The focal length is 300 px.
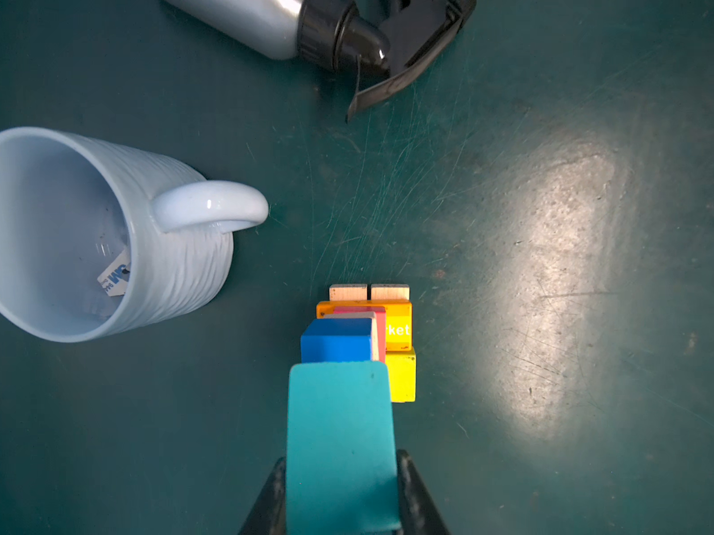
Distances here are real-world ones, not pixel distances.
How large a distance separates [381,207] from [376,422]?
5.73 inches

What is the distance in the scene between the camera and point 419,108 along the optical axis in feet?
0.650

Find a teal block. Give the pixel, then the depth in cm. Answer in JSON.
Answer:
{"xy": [340, 440], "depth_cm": 7.9}

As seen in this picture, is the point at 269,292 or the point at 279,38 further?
the point at 269,292

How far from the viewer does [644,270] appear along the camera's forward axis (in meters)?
0.200

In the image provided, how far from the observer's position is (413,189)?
0.203 metres

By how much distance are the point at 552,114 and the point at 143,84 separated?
10.34 inches

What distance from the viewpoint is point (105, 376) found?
0.229 m

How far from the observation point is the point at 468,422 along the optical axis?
216mm

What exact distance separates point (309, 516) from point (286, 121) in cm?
20.2

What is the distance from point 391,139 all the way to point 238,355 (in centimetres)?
18.0

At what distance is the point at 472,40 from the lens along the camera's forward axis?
7.61 inches

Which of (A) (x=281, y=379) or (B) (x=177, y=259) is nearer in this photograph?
(B) (x=177, y=259)

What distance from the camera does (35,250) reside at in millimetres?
142

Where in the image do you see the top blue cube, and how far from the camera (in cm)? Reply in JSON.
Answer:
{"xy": [336, 344], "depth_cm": 12.1}

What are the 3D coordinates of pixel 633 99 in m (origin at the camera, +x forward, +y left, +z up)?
(0.192, -0.157, 0.089)

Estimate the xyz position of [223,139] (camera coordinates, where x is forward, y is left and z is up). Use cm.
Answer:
(20.7, 9.2, 8.0)

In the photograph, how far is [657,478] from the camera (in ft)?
0.697

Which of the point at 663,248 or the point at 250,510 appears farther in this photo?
the point at 250,510

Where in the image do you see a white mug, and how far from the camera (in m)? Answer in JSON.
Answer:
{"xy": [93, 232], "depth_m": 0.167}
